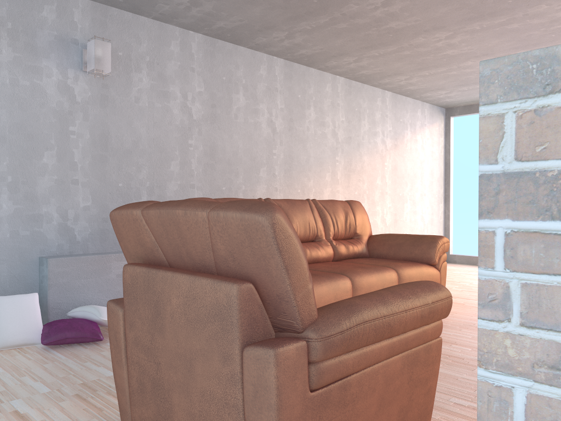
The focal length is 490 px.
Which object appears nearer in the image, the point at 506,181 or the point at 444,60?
the point at 506,181

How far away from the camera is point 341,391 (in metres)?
1.37

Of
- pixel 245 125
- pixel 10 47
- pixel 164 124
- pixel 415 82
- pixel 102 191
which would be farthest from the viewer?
pixel 415 82

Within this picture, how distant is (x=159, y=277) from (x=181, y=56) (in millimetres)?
3227

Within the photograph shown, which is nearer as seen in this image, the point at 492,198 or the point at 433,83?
the point at 492,198

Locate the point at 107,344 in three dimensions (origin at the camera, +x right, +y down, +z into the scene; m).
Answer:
(-1.13, 0.87, 3.16)

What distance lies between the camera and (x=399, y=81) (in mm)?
6126

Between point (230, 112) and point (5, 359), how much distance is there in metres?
2.83

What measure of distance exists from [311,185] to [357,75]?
148 centimetres

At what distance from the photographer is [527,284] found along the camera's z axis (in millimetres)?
481

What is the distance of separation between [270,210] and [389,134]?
5.74 meters

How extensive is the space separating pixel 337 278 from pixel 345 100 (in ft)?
11.1

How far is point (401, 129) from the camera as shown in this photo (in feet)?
22.5

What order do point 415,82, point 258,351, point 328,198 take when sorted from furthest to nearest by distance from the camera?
point 415,82 → point 328,198 → point 258,351

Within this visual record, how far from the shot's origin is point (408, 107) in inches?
276

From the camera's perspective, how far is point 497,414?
1.65 ft

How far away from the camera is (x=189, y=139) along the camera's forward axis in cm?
436

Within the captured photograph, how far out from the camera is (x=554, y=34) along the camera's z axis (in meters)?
4.41

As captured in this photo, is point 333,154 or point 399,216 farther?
point 399,216

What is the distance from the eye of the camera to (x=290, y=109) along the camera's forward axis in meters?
5.27

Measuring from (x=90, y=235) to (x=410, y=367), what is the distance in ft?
9.31

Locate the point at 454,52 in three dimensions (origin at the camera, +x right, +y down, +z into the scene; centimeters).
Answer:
(177, -161, 494)

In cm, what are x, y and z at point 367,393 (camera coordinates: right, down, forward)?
(26, 55, 147)
